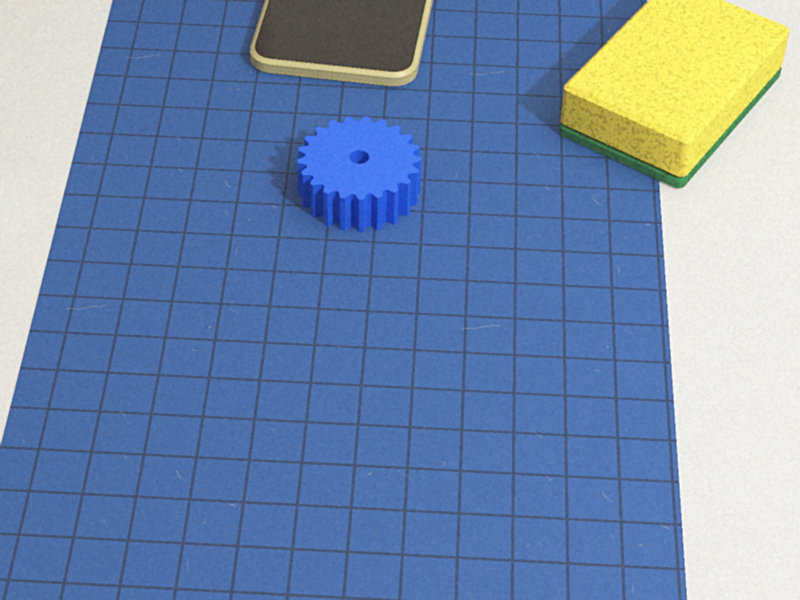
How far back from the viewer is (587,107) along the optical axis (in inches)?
31.88

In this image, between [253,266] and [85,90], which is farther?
[85,90]

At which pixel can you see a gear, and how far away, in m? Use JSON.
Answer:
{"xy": [359, 174], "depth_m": 0.784}

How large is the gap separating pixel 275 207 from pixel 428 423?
134 millimetres

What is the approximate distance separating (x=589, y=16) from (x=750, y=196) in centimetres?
13.7

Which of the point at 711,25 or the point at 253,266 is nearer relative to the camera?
the point at 253,266

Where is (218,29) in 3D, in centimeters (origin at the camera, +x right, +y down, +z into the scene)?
(-8.5, -12.7, 87.8)

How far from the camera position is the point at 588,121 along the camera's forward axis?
0.814 m

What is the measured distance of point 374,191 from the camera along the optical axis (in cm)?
77.7

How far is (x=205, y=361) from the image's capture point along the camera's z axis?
0.736m

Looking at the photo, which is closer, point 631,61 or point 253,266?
point 253,266

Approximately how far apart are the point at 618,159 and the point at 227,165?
0.558 feet

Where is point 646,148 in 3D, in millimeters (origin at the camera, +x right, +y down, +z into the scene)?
(106, -65, 804)

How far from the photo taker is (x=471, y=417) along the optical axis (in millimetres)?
719

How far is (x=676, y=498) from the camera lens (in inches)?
27.32

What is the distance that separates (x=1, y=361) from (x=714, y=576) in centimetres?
28.6

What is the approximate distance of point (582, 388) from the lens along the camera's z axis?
730 millimetres

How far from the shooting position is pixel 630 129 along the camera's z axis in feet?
2.633
